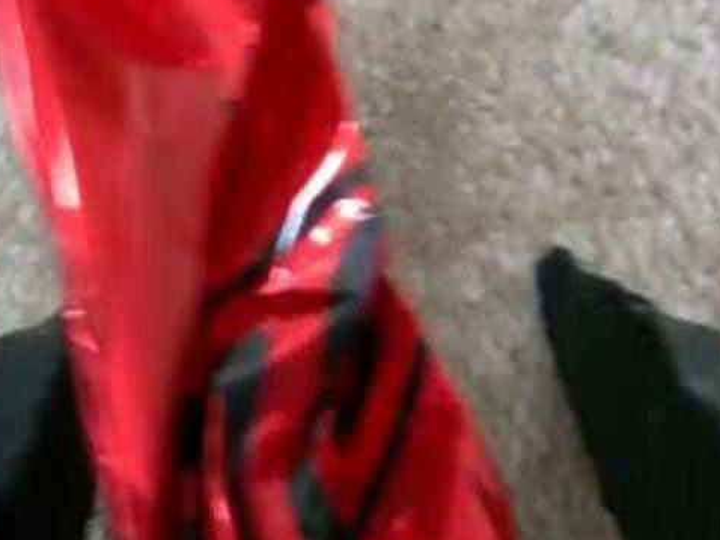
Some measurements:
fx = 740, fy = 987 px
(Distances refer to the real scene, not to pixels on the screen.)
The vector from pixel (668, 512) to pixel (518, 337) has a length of 34 mm.
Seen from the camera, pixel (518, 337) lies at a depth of 123 mm.
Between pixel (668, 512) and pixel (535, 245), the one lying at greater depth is pixel (535, 245).
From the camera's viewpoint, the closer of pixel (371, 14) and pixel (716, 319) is pixel (716, 319).
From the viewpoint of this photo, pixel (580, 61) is 141 mm away.
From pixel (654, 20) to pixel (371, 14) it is 52 mm.
